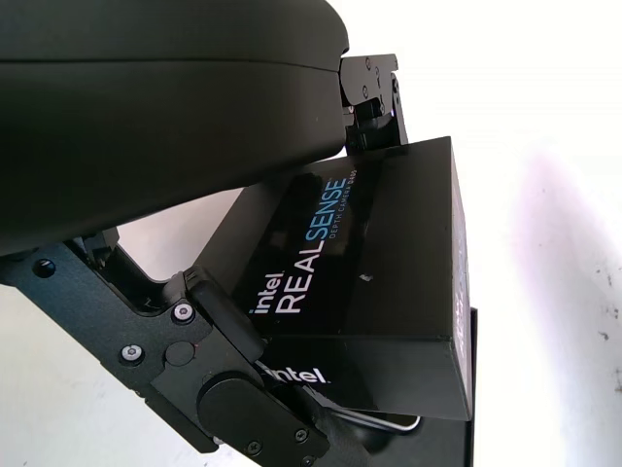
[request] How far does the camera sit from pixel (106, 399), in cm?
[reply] about 18.5cm
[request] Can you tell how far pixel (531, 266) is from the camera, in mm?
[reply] about 236mm
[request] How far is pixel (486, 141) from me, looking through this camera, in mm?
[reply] about 273mm
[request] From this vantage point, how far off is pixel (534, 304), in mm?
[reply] about 226mm
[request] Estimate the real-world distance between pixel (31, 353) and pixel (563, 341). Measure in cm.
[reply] about 28.9cm
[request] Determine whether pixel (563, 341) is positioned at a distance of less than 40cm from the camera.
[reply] yes
